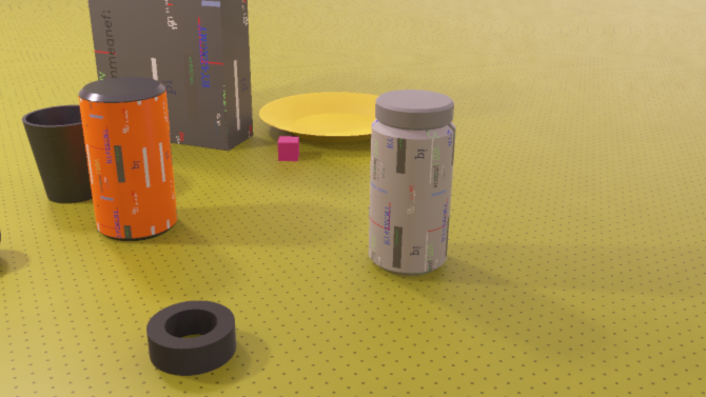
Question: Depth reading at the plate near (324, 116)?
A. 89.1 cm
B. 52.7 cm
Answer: A

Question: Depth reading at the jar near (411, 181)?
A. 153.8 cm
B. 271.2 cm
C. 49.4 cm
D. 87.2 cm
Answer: C

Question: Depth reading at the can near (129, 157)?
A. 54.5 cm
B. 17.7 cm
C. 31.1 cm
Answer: A

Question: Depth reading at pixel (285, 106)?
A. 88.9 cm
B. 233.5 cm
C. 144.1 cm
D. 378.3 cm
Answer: A

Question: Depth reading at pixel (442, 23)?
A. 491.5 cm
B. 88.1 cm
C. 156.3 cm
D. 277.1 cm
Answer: C

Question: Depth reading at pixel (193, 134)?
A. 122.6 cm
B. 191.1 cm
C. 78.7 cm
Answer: C

